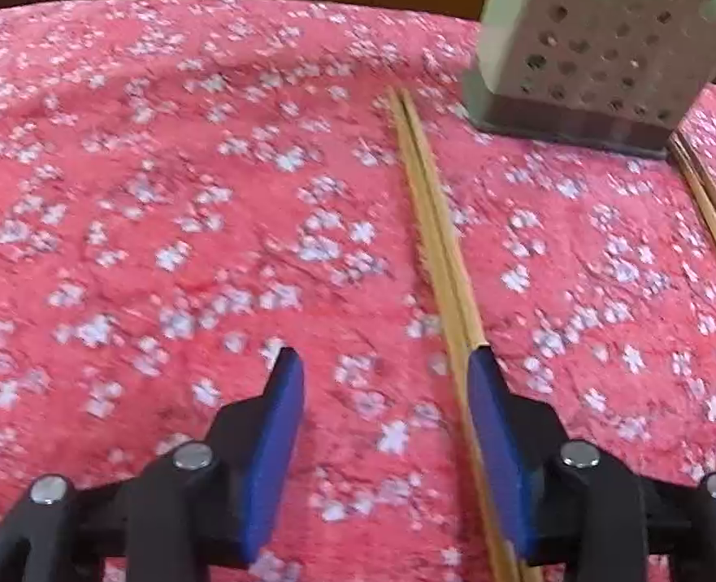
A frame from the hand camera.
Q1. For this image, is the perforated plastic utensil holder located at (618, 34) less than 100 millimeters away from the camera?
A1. no

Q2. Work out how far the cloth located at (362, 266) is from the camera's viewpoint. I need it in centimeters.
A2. 18 centimeters

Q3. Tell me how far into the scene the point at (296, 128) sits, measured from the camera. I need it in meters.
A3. 0.22 meters

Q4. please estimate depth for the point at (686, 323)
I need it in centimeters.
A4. 18 centimeters

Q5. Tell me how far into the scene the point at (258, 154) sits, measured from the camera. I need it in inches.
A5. 8 inches

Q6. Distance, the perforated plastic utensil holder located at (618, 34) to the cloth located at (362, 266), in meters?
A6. 0.16 meters

